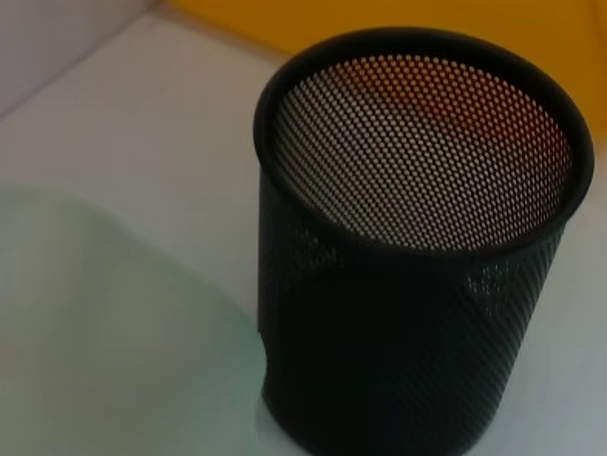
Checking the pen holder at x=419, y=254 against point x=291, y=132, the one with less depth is the pen holder at x=419, y=254.
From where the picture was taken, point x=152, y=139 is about 0.369 m away.
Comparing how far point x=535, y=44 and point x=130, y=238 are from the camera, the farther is point x=535, y=44.
